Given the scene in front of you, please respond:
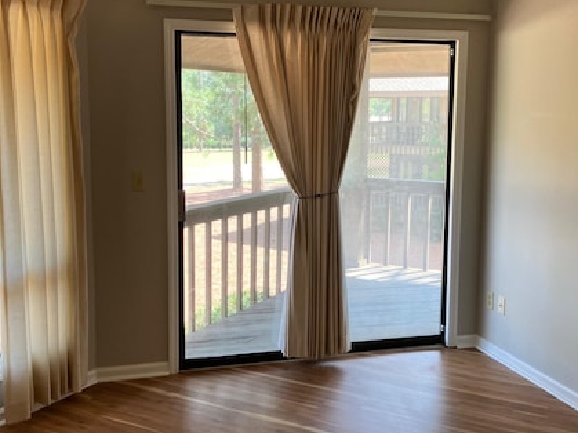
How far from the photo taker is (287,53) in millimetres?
3466

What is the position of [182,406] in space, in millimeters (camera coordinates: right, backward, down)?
(-545, -3279, 973)

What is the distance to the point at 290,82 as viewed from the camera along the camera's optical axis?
348 cm

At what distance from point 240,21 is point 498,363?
252cm

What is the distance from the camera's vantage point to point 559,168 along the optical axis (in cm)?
333

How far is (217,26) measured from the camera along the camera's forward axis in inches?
135

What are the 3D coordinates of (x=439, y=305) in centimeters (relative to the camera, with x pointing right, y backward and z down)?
(98, -416, 58)

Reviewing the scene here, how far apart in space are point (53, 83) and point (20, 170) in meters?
0.45

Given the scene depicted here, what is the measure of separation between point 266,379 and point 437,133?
182cm

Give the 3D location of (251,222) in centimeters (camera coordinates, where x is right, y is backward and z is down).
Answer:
(-22, -377, 4)

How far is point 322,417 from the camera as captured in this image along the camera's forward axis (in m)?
3.17

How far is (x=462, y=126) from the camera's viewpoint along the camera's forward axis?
3.90 m

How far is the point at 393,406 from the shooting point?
3292 millimetres

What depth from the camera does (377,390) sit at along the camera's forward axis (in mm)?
3477

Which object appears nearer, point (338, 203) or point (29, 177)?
point (29, 177)

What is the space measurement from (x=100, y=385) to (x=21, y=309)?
0.75 m

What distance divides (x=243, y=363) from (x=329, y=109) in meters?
1.59

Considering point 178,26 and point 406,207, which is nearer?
point 178,26

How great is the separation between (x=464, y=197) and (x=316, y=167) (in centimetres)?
103

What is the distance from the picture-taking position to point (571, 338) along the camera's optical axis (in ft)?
10.9

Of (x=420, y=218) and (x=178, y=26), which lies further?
(x=420, y=218)
